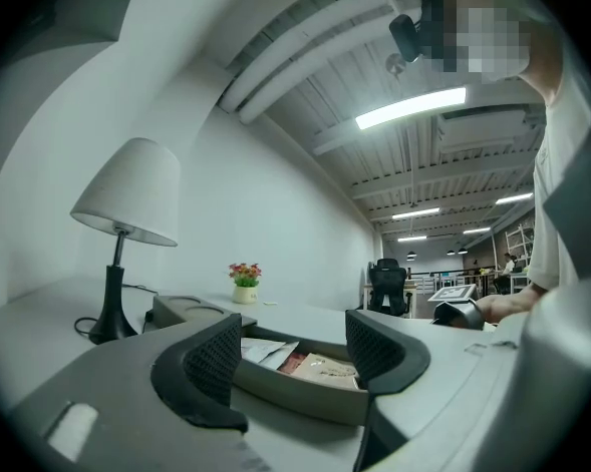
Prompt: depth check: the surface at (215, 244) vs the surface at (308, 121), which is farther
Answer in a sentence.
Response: Measured from the camera, the farther of the surface at (215, 244) and the surface at (308, 121) is the surface at (308, 121).

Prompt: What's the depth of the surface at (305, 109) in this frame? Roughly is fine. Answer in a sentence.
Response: Along the camera's viewing axis, the surface at (305, 109) is 167 centimeters out.

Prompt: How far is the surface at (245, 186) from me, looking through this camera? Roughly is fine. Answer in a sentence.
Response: The camera is separated from the surface at (245, 186) by 132 centimeters.

